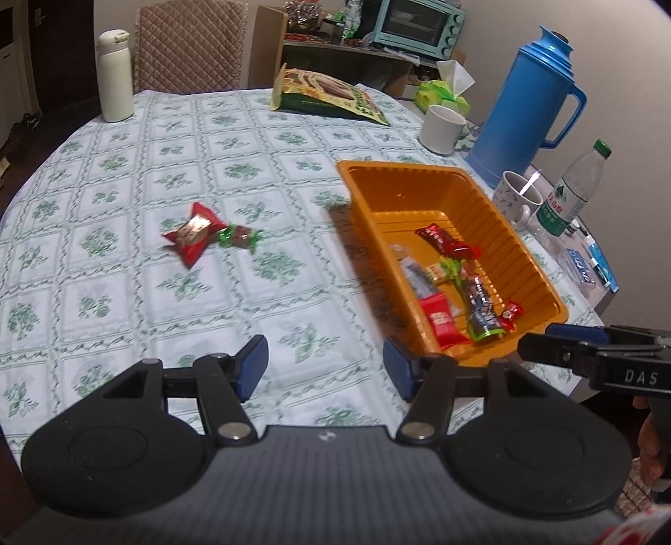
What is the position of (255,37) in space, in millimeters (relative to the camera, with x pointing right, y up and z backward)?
(-312, 1005, -1086)

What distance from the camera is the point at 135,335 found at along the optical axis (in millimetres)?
241

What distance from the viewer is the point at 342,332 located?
289 mm

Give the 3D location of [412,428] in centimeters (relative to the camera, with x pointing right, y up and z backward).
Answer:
(1.9, -3.6, -6.0)

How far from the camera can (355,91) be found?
26.15 inches

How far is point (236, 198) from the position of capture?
1.234ft

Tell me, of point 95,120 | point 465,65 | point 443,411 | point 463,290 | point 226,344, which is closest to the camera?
point 443,411

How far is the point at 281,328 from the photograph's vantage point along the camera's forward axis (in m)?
0.281

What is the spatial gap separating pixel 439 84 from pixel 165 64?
95.6 centimetres

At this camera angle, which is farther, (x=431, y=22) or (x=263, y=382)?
(x=431, y=22)

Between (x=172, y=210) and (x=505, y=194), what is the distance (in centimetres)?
49.5

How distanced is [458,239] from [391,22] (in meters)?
1.146

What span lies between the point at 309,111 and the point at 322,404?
21.03 inches

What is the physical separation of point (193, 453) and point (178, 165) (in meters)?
0.438

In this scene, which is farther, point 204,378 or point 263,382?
point 263,382

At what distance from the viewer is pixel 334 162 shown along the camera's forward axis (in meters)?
0.472

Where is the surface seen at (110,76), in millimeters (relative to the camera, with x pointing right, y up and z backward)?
(-395, 344, -389)

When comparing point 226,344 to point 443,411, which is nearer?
point 443,411

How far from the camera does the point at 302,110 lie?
0.565 m

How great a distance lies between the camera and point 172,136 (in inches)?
17.59

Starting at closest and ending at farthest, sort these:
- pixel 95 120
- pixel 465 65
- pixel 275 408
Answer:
1. pixel 275 408
2. pixel 95 120
3. pixel 465 65

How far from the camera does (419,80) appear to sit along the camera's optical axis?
1.193 m

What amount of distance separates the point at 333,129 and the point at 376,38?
0.851 metres
